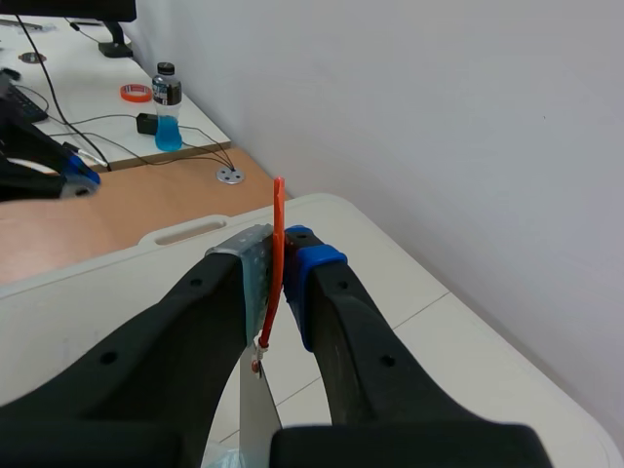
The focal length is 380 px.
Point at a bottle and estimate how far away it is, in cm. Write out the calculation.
Pixel: (166, 85)
Opposite edges: (167, 62), (167, 150)
Size in the image = 150 - 62 = 88 px
Physical size ~ 22.1 cm
Depth = focal length * physical size / size in the image = 380 * 22.1 / 88 = 95.4 cm
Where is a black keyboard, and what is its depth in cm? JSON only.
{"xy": [31, 111], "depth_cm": 97.6}
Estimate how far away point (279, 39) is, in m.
0.85
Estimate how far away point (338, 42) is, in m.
0.73
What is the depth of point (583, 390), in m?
0.58
